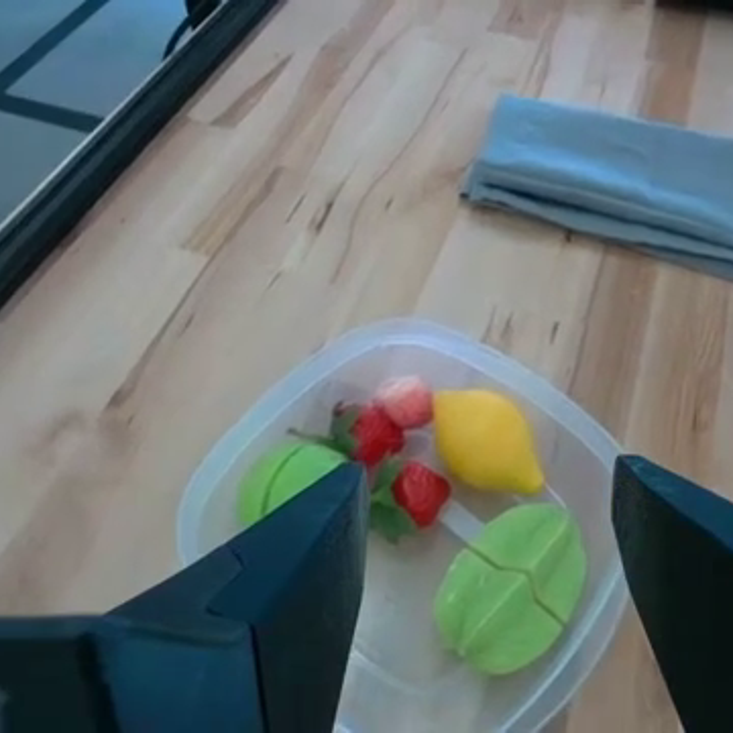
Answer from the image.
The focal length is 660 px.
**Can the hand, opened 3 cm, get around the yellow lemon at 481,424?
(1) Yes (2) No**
2

